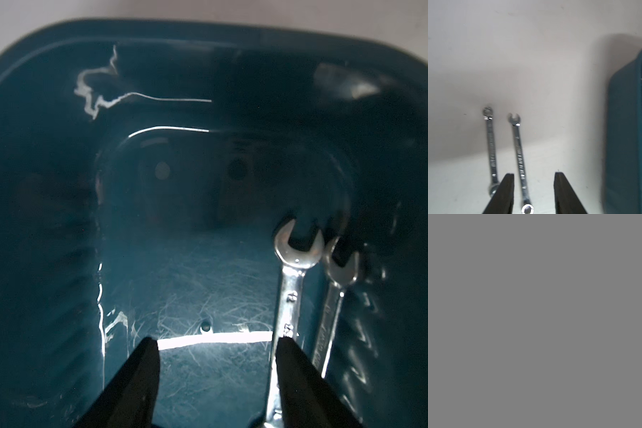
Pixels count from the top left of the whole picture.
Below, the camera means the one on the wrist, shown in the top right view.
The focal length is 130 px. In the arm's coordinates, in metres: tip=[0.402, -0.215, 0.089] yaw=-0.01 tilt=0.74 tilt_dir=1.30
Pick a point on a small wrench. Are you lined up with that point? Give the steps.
Small wrench: pixel (520, 160)
Going straight down, the gripper lands at: (522, 160)
Gap right in the image ≈ -0.003 m
Gap up in the image ≈ 0.000 m
Image right, in the arm's axes = (cos(yaw), sin(yaw)) = (cos(-0.01), sin(-0.01)) = (1.000, -0.010)
Image up, in the arm's axes = (-sin(yaw), cos(yaw)) = (0.010, 1.000)
Move = gap right · image right + gap up · image up = -0.003 · (1.000, -0.010) + 0.000 · (0.010, 1.000) = (-0.003, 0.000) m
Goal = tip + move = (0.402, -0.215) + (-0.003, 0.000) = (0.399, -0.215) m
Distance to move = √((-0.003)² + 0.000²) = 0.003 m
Lined up (within 0.02 m)? 0.003 < 0.02, so yes
